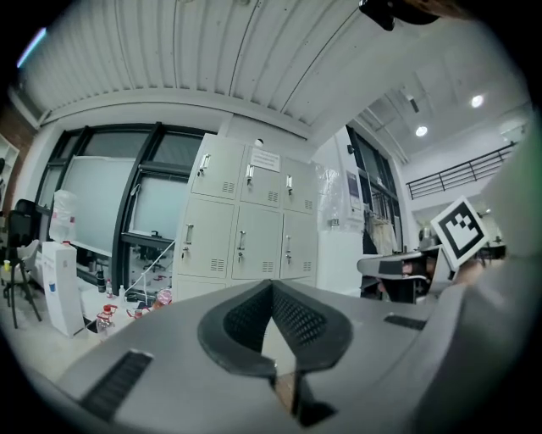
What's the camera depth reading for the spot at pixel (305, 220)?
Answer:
About 0.902 meters
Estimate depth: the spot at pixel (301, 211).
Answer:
About 0.904 meters
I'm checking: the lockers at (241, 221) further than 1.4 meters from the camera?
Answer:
No
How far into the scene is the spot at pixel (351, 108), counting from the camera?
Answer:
About 1.036 meters
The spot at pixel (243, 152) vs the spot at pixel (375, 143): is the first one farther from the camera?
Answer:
No
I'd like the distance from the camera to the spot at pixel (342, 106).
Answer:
About 1.060 meters
